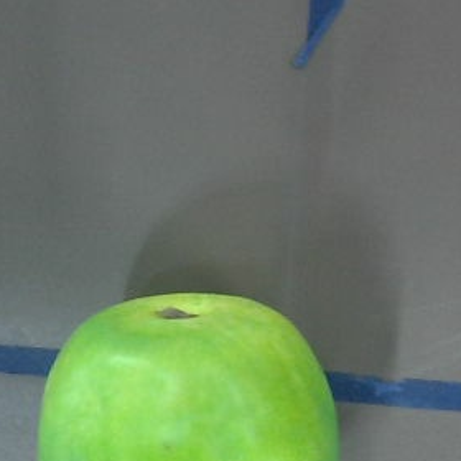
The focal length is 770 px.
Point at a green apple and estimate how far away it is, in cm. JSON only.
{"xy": [190, 428], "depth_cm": 17.6}
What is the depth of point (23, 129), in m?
0.235
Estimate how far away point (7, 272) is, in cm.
24.6
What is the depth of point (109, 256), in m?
0.241
